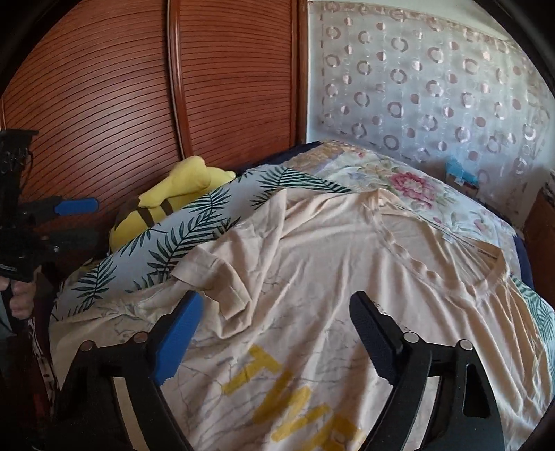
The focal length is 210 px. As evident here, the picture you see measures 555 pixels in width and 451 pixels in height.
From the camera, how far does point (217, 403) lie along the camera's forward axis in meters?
0.119

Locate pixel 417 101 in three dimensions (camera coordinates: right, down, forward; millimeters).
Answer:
(1139, -1085, 1187)

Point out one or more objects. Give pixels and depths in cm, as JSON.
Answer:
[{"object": "T-shirt", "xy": [330, 263], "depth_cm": 21.6}]

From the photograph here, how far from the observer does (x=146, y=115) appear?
0.537m

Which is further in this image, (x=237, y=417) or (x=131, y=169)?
(x=131, y=169)

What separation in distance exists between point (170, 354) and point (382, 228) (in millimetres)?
266

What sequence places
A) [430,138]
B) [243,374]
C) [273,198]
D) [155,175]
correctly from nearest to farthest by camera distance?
[243,374], [273,198], [155,175], [430,138]

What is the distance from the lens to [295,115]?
3.570ft

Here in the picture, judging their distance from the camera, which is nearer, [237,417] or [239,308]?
[237,417]

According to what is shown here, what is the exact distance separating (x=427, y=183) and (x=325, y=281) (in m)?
1.109

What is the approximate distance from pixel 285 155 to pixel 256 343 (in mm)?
982

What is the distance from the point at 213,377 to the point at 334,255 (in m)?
0.168

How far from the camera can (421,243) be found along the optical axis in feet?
0.762

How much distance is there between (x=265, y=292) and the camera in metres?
0.193

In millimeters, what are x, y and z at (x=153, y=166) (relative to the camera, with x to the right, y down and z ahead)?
(-439, -254, 655)

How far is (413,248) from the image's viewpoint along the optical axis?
0.229 metres

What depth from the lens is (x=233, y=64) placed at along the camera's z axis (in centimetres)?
64.8

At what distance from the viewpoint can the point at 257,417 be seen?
0.112 metres
